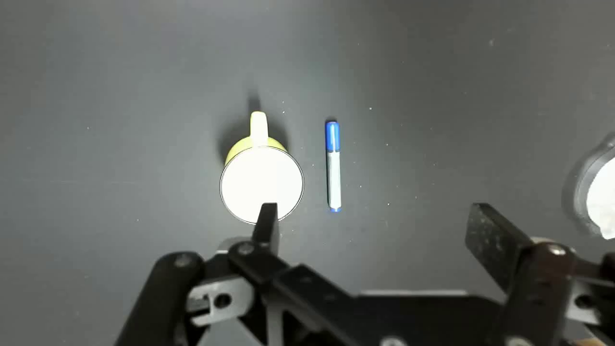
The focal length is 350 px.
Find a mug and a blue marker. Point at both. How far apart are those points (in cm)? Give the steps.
Mug: pixel (261, 179), depth: about 40.0 cm
Blue marker: pixel (332, 130), depth: about 47.7 cm
Offset in the image plane: about 10.7 cm
Depth offset = 47.7 - 40.0 = 7.7 cm
Total distance = sqrt(offset in the image plane^2 + depth offset^2) = sqrt(10.7^2 + 7.7^2) = 13.2 cm
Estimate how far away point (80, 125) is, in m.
0.419
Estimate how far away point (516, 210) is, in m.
0.595
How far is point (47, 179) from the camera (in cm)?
43.0
